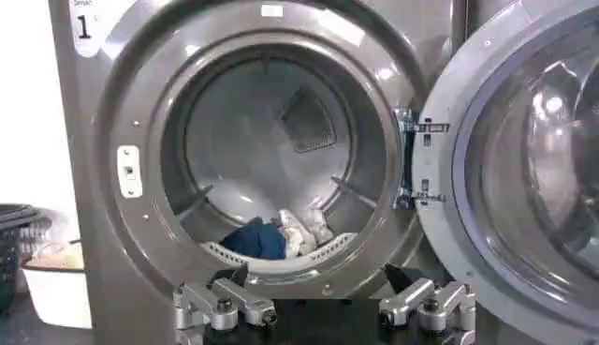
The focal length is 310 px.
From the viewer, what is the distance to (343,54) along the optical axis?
19.0cm

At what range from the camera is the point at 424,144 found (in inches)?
7.17

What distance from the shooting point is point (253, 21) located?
0.19m

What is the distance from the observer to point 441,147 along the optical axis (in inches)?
7.06

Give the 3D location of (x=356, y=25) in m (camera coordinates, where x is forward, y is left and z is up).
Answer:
(0.188, -0.034, 0.089)

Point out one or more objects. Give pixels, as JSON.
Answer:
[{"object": "clothes", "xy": [278, 236]}]

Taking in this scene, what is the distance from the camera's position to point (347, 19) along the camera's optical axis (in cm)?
18.9

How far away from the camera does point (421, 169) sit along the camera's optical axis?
186mm

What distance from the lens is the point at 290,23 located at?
7.41 inches

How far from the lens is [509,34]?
0.539ft
